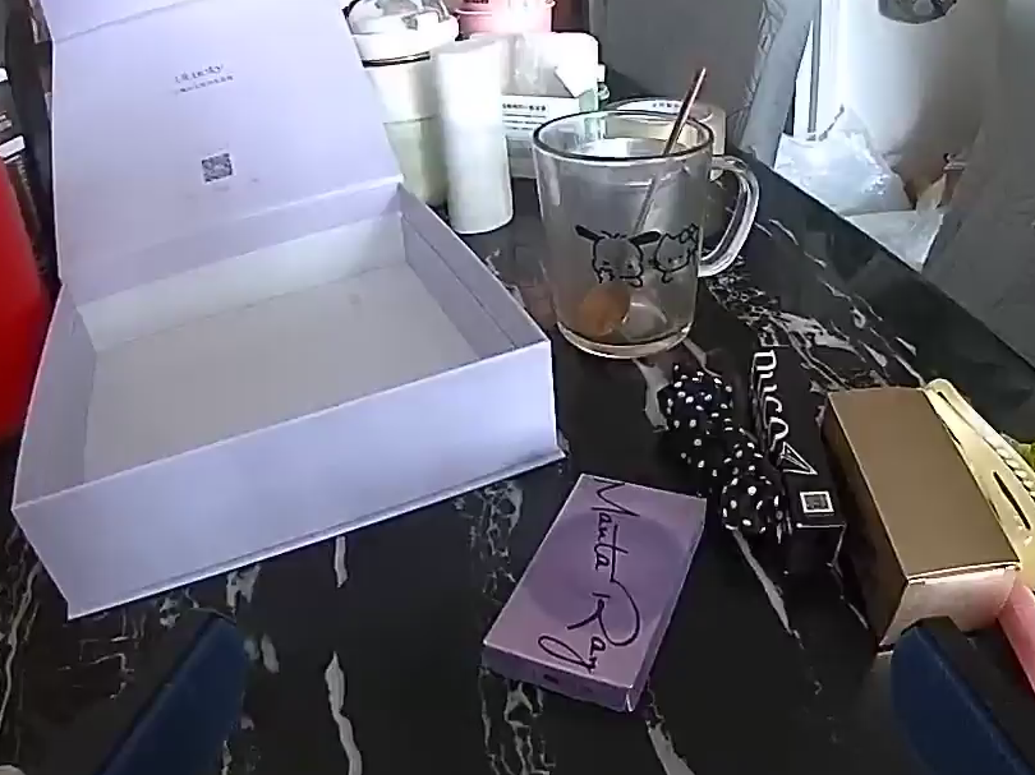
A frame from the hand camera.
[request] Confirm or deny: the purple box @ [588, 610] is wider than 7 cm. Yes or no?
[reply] No
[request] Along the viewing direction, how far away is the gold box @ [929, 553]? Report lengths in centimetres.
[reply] That's 22.8 cm.
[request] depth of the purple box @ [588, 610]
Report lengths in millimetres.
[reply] The purple box @ [588, 610] sits about 249 mm away.
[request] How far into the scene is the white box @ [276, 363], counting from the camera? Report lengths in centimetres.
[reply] Close to 40.8 cm.
